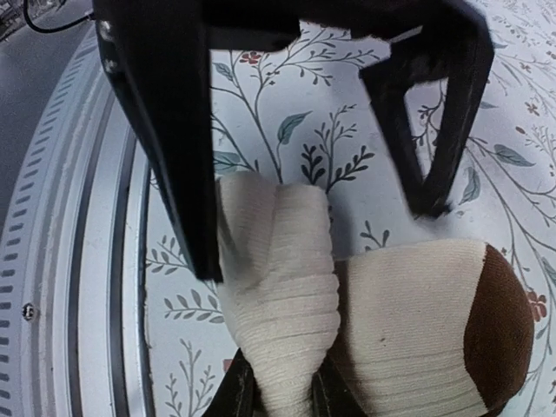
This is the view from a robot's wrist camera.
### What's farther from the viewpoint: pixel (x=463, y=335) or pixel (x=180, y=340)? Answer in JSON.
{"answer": "pixel (x=180, y=340)"}

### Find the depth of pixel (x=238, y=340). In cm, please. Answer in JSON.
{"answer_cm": 8.0}

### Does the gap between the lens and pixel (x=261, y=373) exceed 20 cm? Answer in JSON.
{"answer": false}

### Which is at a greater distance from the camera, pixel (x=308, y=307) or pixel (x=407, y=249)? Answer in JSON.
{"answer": "pixel (x=407, y=249)"}

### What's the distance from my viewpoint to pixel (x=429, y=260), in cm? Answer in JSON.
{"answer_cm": 10.4}

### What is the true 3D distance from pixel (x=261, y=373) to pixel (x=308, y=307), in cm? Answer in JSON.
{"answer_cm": 2.3}

